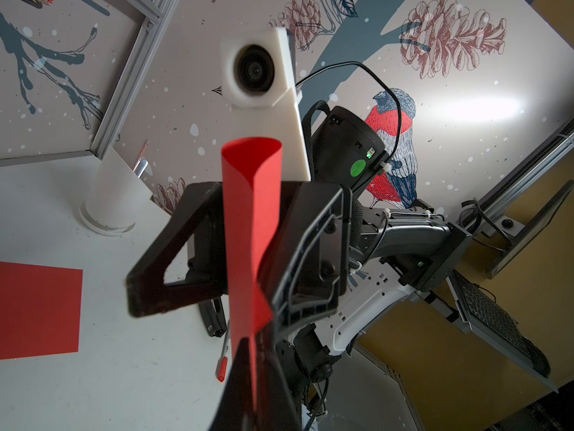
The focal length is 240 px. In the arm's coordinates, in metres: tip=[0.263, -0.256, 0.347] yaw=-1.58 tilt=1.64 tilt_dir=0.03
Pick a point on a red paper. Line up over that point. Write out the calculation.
Red paper: at (10, 313)
Going straight down, the gripper lands: below the picture
Offset right in the picture ≈ -0.194 m
Offset up in the picture ≈ 0.192 m
Picture right, in the arm's axes = (cos(yaw), sin(yaw)) = (cos(-1.58), sin(-1.58)) = (-0.009, -1.000)
Picture up, in the arm's axes = (-sin(yaw), cos(yaw)) = (1.000, -0.009)
Move = offset right · picture right + offset up · picture up = -0.194 · (-0.009, -1.000) + 0.192 · (1.000, -0.009) = (0.194, 0.192) m
Goal = tip + move = (0.263, -0.256) + (0.194, 0.192) = (0.457, -0.064) m
Length of the move = √(0.194² + 0.192²) = 0.273 m
Already lined up (within 0.02 m)? 0.273 ≥ 0.02, so no
